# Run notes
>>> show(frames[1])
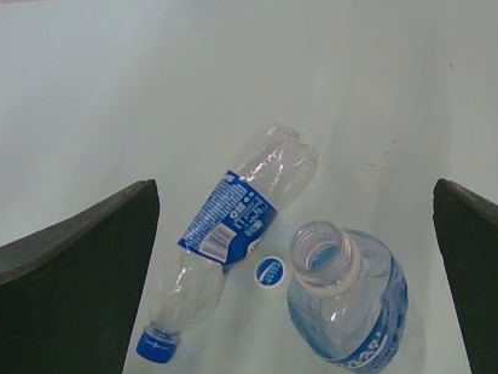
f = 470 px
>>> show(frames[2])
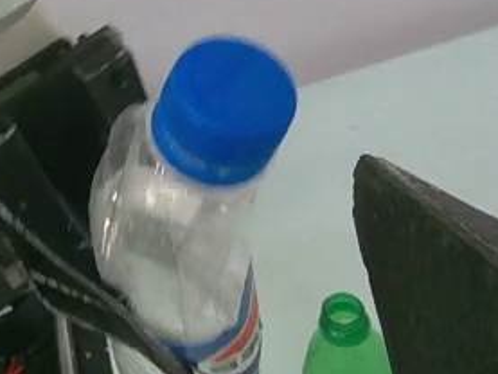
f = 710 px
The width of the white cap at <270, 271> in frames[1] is 0.027 meters.
